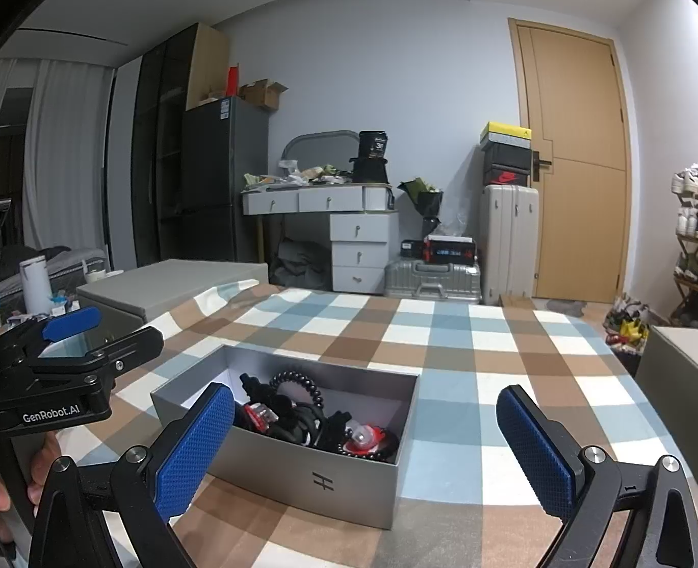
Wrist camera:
- measured depth of point 480,549: 0.12 m.
- proximity winner point 127,220 vs point 357,121: Point 357,121.
- point 583,300–point 371,501 distance: 2.40 m.
- spatial distance point 135,192 to point 127,220: 0.29 m.
- true distance point 247,113 to point 357,121: 0.79 m.
- estimated depth of point 371,501: 0.14 m.
